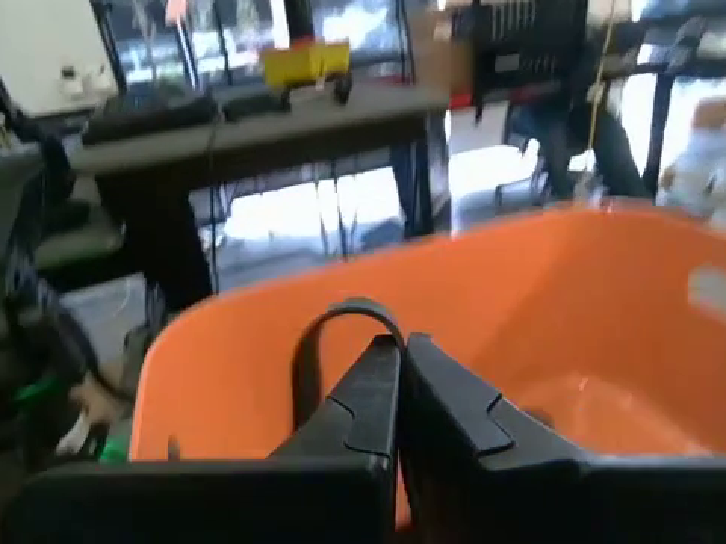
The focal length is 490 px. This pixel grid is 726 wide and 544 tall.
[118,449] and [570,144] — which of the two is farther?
[570,144]

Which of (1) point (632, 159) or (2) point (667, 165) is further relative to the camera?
(2) point (667, 165)

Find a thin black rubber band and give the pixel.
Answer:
(307,374)

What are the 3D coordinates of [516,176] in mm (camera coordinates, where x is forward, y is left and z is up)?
(3190, -993, 622)

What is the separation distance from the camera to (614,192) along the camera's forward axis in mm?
2585

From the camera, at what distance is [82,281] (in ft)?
1.741

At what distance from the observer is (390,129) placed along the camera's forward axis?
0.612m

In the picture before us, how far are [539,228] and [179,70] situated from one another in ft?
9.520

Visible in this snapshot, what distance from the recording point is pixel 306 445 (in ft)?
0.198

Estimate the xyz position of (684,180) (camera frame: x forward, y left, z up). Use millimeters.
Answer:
(2901, -1899, 541)

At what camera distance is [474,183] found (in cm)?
317.3

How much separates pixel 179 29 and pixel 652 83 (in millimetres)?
2576

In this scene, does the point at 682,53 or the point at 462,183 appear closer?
the point at 682,53

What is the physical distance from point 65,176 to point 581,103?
2436 mm

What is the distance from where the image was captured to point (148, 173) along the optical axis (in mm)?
514

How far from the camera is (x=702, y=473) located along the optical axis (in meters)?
0.035

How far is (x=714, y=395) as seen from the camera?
253 mm

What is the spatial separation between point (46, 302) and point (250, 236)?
2.741 m
